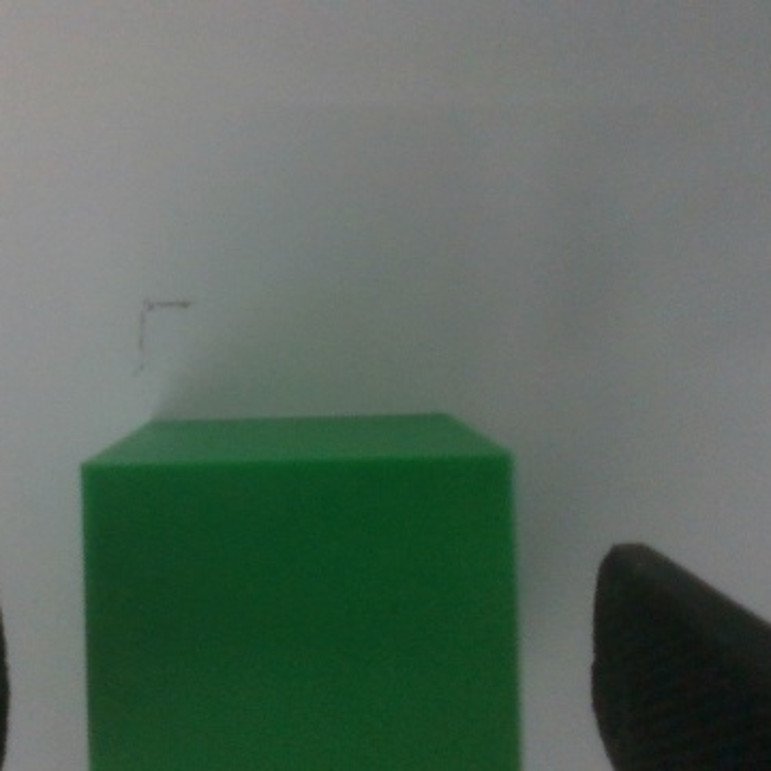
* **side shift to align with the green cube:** left 2 mm
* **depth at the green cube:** 103 mm
